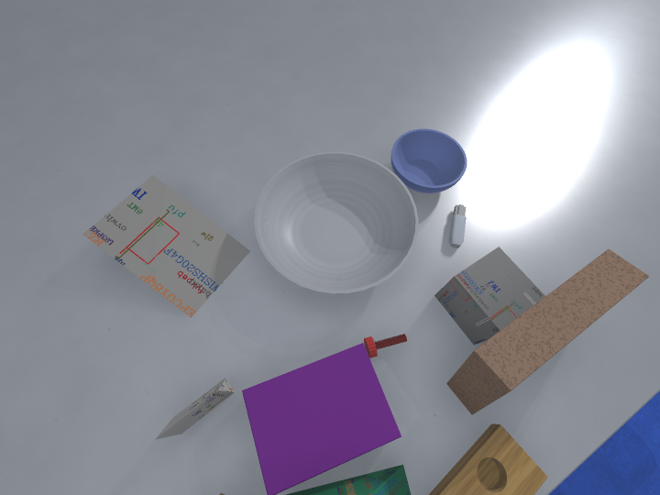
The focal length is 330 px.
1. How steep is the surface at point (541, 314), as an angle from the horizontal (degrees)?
12°
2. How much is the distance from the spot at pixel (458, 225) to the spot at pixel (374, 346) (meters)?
0.172 meters
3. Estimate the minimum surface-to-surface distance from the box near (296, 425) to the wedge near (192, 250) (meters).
0.096 meters
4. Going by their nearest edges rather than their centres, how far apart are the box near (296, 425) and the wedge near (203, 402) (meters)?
0.015 meters
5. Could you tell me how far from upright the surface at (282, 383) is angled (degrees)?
90°
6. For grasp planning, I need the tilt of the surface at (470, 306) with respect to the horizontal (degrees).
90°
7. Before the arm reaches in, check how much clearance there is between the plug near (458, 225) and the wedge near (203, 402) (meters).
0.272 meters
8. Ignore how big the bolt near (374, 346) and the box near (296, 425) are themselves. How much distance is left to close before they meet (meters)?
0.005 meters
